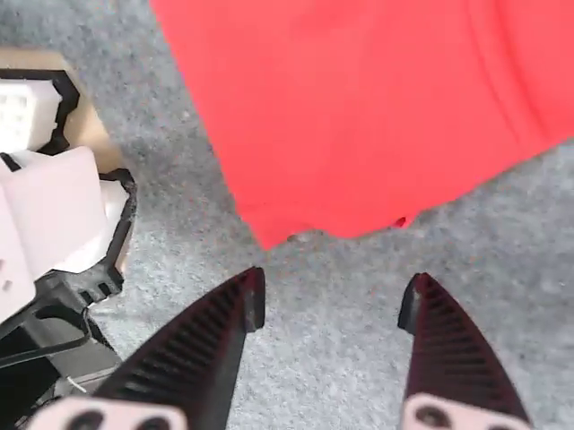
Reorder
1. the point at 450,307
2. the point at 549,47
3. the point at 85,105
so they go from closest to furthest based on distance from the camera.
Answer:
the point at 450,307, the point at 549,47, the point at 85,105

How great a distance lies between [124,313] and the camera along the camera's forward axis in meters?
0.261

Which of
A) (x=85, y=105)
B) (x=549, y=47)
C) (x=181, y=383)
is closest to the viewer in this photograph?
(x=181, y=383)

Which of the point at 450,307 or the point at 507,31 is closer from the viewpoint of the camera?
the point at 450,307

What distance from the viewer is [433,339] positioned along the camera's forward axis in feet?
0.316

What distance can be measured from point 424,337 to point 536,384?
16.3 cm

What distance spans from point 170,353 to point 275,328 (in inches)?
5.69

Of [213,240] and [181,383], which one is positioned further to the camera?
[213,240]

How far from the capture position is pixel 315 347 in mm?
231

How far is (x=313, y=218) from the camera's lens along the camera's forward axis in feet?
0.633

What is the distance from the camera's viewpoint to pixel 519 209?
0.173 meters

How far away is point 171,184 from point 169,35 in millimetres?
69

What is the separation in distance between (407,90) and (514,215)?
0.071m

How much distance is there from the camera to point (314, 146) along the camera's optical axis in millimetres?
178

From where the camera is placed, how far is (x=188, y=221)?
0.694ft

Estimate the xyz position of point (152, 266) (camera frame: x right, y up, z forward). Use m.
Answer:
(-0.075, -0.032, 0.234)

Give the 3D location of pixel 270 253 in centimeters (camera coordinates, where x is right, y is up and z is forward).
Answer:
(-0.6, -2.2, 21.0)

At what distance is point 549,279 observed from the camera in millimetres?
184

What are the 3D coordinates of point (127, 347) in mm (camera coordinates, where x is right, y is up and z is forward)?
(-104, -92, 275)

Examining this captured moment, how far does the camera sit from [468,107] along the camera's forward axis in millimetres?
158

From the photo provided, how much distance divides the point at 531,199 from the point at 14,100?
23.1 cm

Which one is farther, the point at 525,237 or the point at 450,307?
the point at 525,237
